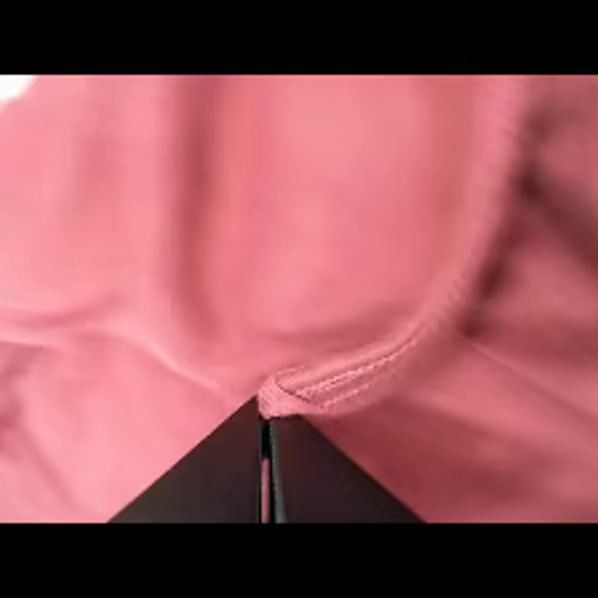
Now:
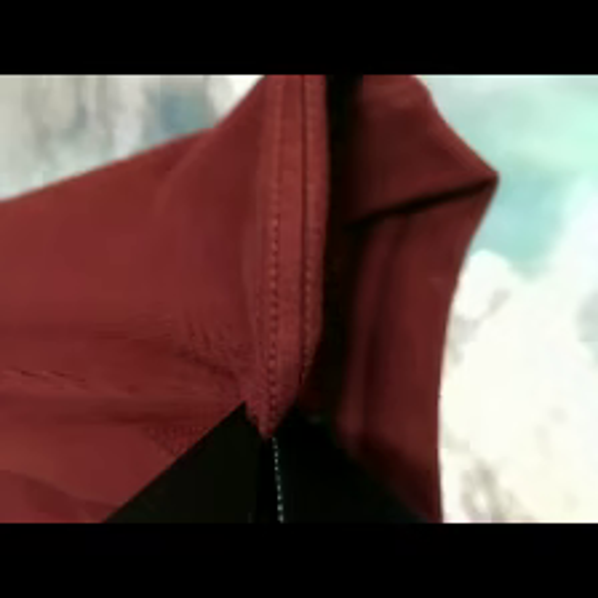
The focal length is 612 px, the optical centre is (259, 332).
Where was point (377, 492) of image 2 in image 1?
on the gripper
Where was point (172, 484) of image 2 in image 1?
on the gripper
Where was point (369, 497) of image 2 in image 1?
on the gripper
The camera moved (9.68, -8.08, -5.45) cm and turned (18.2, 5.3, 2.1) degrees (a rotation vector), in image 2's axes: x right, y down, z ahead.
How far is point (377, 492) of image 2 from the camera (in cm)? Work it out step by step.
Match in image 1: it moves with the camera, so can't triangulate
Depth by eye ≈ 13.2 cm
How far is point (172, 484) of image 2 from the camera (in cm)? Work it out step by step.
Match in image 1: it moves with the camera, so can't triangulate
Depth by eye ≈ 13.5 cm
